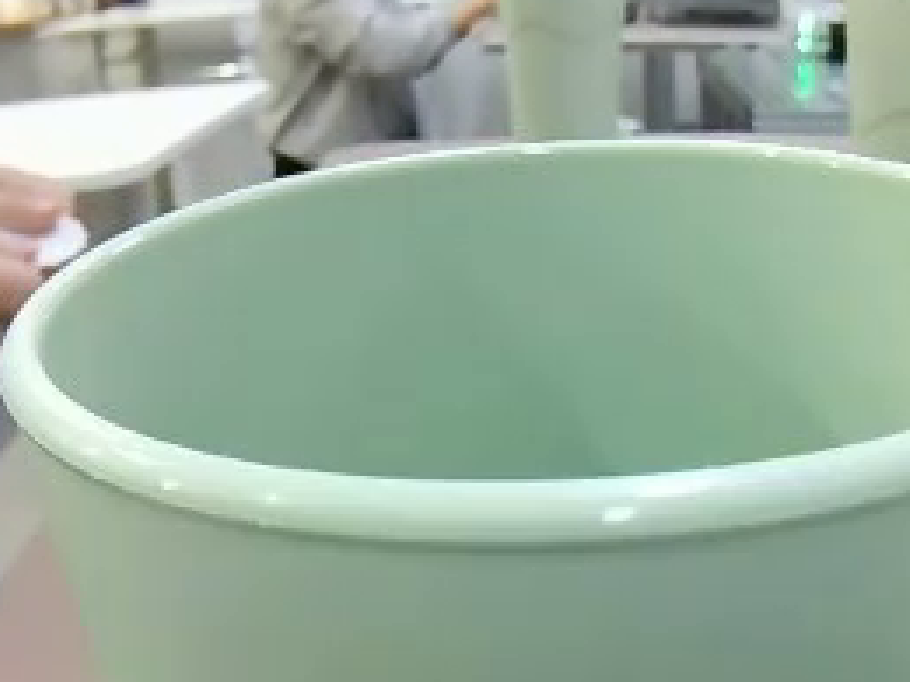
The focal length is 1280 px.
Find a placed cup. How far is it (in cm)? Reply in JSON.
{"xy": [565, 1], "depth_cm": 76.6}
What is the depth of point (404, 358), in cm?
12.2
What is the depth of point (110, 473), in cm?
6.3
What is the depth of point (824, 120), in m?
2.250
